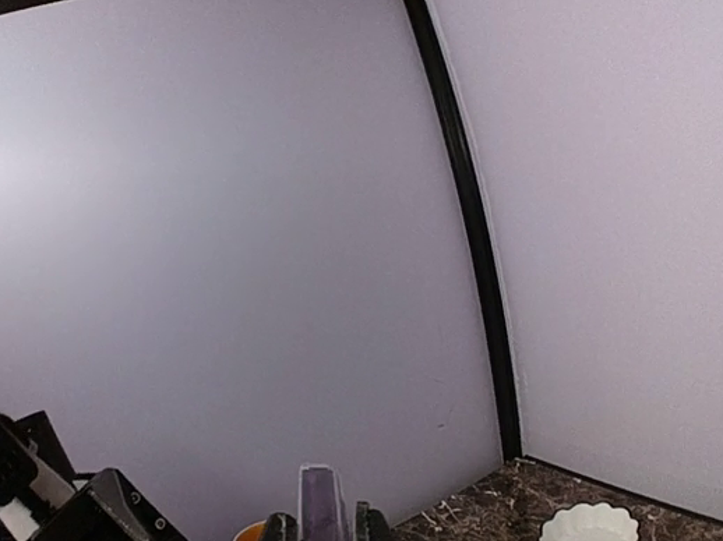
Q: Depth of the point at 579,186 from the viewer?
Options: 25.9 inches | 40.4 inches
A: 25.9 inches
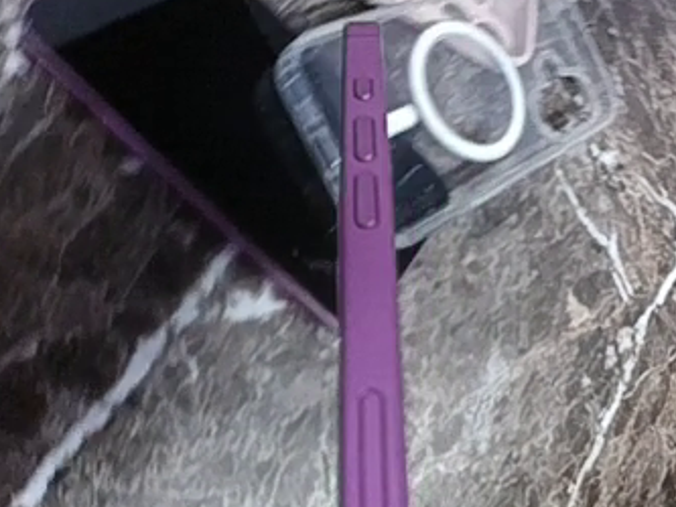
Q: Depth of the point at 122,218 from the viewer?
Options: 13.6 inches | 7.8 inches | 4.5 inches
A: 7.8 inches
